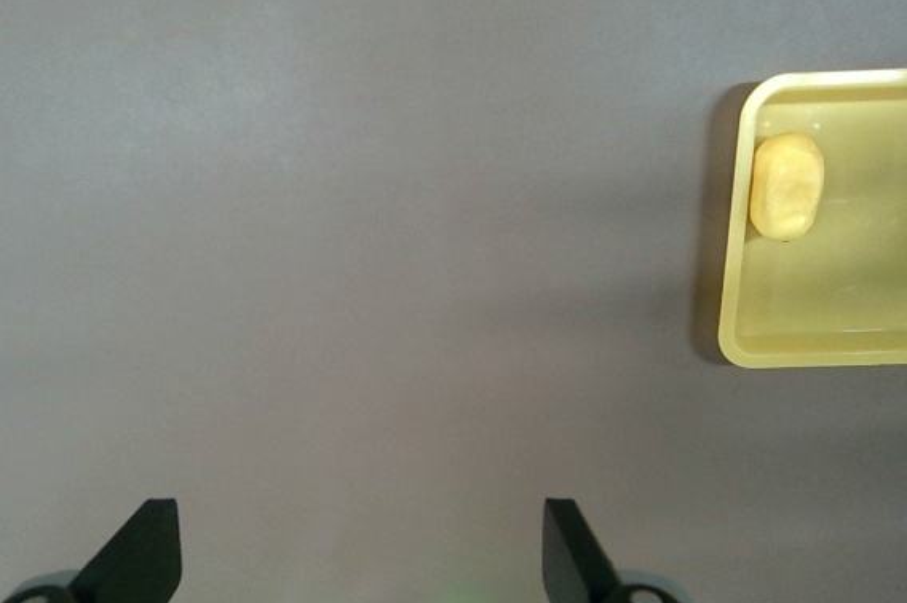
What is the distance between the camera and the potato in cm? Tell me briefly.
The camera is 52 cm from the potato.
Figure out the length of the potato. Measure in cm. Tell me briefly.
9 cm end to end.
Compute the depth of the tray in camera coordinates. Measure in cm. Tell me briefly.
It's 55 cm away.
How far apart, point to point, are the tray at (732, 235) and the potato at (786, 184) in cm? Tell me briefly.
6 cm or so.
